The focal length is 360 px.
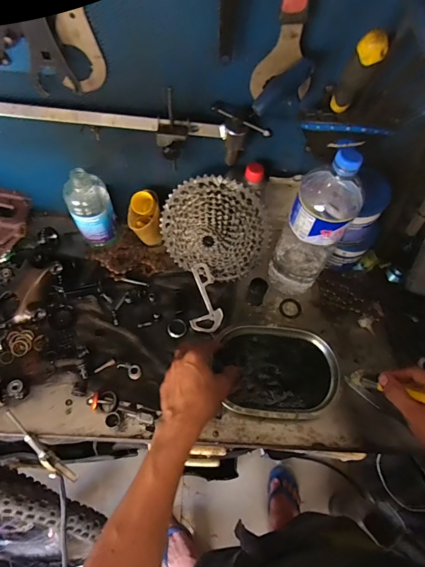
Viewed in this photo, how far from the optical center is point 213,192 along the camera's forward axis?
0.602m

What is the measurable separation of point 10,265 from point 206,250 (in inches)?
14.63

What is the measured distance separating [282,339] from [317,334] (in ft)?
0.211

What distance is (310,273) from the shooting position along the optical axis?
656 millimetres

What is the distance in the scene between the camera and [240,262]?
0.654 meters

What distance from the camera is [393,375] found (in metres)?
0.505

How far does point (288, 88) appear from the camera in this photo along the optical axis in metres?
0.451

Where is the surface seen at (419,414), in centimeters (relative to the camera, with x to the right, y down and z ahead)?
(26.2, 16.5, 45.3)

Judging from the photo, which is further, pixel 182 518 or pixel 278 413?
pixel 182 518

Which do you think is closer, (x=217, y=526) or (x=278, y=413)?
(x=278, y=413)

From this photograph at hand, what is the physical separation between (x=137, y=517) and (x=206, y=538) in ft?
3.442

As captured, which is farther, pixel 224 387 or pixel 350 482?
pixel 350 482

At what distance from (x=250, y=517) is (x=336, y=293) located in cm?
93.3

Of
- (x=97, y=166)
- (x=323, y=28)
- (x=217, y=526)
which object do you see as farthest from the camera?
(x=217, y=526)

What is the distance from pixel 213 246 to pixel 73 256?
0.280m

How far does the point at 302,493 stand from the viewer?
123.5cm

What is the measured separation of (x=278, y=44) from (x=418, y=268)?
1.379ft

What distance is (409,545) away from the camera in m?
0.882

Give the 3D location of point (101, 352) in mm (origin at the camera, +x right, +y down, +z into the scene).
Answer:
(-187, 115, 603)

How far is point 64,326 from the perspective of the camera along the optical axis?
63.7 centimetres

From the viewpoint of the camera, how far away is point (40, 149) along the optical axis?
601 millimetres

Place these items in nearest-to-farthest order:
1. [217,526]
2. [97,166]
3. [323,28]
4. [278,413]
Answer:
[323,28] → [278,413] → [97,166] → [217,526]

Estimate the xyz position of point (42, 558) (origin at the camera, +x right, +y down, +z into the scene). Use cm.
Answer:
(-50.1, 80.6, 105.3)
